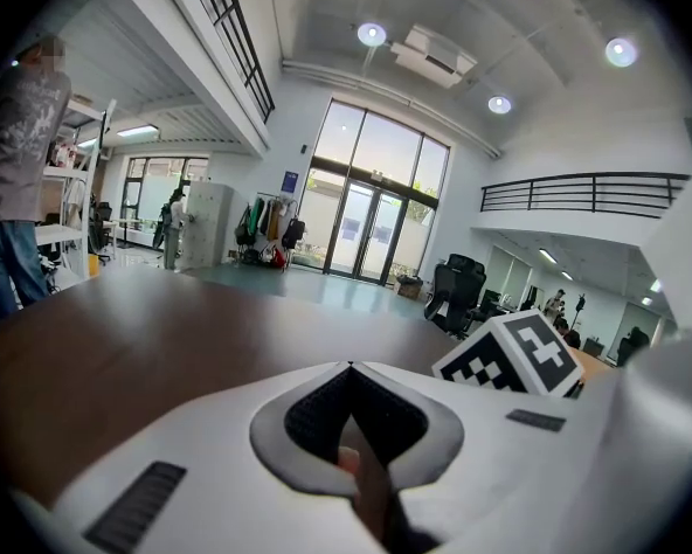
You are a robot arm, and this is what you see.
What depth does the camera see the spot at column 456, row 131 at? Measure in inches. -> Estimated at 130.2 inches.
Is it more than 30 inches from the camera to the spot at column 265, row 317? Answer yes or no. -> no
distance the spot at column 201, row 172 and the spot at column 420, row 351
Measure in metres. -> Close to 5.172 metres.
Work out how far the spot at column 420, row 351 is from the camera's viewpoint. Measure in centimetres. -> I'd say 44.1 centimetres.
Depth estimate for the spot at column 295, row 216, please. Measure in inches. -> About 139.0 inches from the camera.
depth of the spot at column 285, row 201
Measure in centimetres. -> I'd say 335.7 centimetres.
